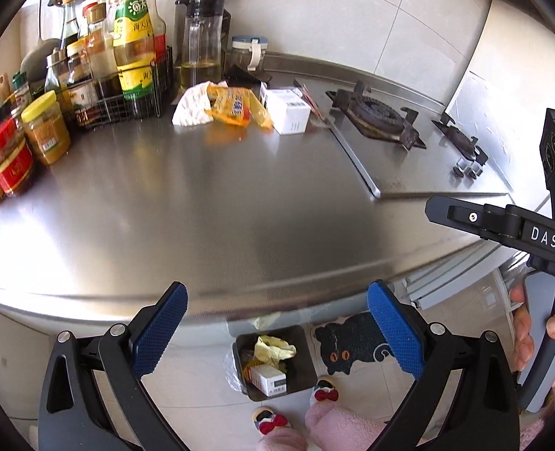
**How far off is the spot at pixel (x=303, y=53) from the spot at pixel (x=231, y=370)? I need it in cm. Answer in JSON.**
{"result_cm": 99.9}

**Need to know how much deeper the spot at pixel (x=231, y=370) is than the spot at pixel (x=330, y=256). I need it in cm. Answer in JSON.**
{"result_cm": 39.7}

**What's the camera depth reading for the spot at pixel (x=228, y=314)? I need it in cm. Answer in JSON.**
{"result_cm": 16.5}

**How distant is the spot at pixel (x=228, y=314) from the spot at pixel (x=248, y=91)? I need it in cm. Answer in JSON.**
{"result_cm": 32.7}

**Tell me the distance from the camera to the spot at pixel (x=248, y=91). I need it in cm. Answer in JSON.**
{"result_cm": 31.4}

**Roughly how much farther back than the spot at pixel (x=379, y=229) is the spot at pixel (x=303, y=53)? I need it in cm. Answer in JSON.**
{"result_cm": 25.5}

